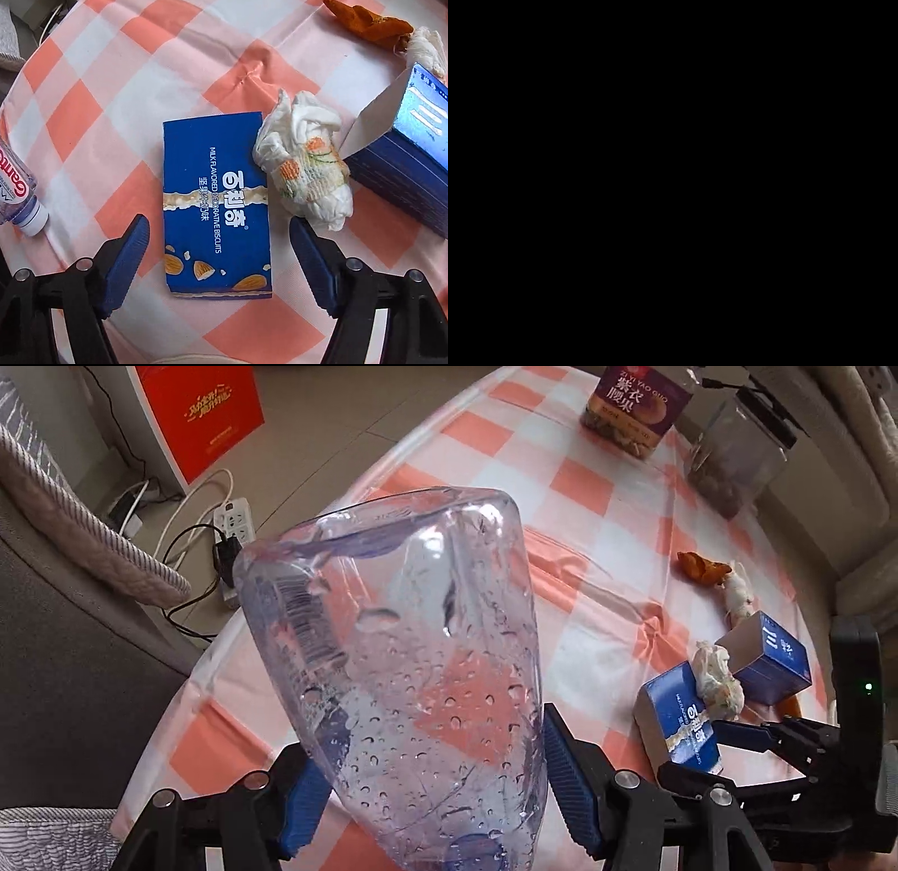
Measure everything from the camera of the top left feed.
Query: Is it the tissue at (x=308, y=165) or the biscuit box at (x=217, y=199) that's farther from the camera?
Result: the biscuit box
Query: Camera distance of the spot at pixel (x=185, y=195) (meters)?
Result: 0.119 m
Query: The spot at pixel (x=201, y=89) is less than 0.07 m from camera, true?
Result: no
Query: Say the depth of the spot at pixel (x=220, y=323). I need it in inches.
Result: 5.1 in
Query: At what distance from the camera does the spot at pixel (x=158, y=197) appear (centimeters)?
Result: 14.2 cm
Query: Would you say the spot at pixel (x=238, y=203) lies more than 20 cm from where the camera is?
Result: no
